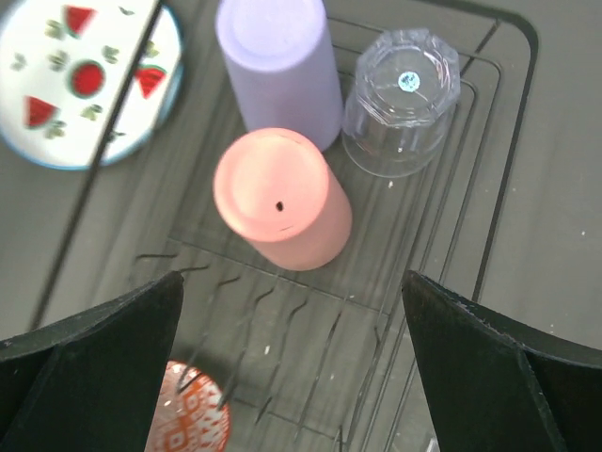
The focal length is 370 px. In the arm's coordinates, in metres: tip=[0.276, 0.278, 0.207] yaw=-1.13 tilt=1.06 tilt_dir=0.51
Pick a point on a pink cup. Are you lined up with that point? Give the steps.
Pink cup: pixel (278, 195)
Going straight down, the gripper lands at: (318, 288)
Gap right in the image ≈ -0.011 m
Gap up in the image ≈ 0.044 m
Image right, in the arm's axes = (cos(yaw), sin(yaw)) = (cos(-1.13), sin(-1.13)) = (0.427, -0.904)
Image up, in the arm's axes = (-sin(yaw), cos(yaw)) = (0.904, 0.427)
Move = gap right × image right + gap up × image up = -0.011 × (0.427, -0.904) + 0.044 × (0.904, 0.427) = (0.035, 0.029) m
New position = tip + move = (0.276, 0.278) + (0.035, 0.029) = (0.311, 0.307) m
Distance to move = √(0.035² + 0.029²) = 0.045 m
Lined up (within 0.02 m)? 0.045 ≥ 0.02, so no
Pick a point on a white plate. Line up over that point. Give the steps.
White plate: pixel (66, 52)
Going straight down, the gripper lands at: (318, 288)
Gap right in the image ≈ -0.258 m
Gap up in the image ≈ 0.238 m
Image right, in the arm's axes = (cos(yaw), sin(yaw)) = (cos(-1.13), sin(-1.13)) = (0.427, -0.904)
Image up, in the arm's axes = (-sin(yaw), cos(yaw)) = (0.904, 0.427)
Move = gap right × image right + gap up × image up = -0.258 × (0.427, -0.904) + 0.238 × (0.904, 0.427) = (0.105, 0.335) m
New position = tip + move = (0.276, 0.278) + (0.105, 0.335) = (0.381, 0.613) m
Distance to move = √(0.105² + 0.335²) = 0.351 m
Lined up before moving (within 0.02 m)? 0.351 ≥ 0.02, so no
